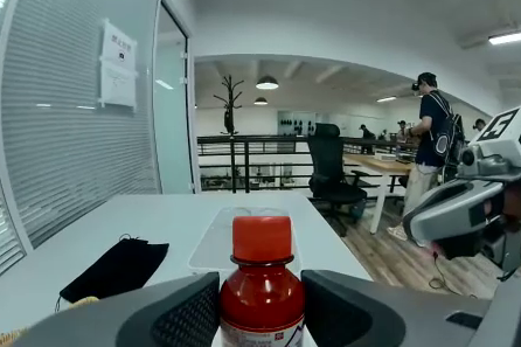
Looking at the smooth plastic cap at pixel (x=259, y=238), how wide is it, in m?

Close to 0.03 metres.

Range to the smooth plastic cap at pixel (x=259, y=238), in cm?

The smooth plastic cap at pixel (x=259, y=238) sits about 8 centimetres away.

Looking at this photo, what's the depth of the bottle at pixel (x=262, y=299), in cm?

Looks like 7 centimetres.

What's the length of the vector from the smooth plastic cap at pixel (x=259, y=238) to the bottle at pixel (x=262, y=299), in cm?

Around 3 centimetres.

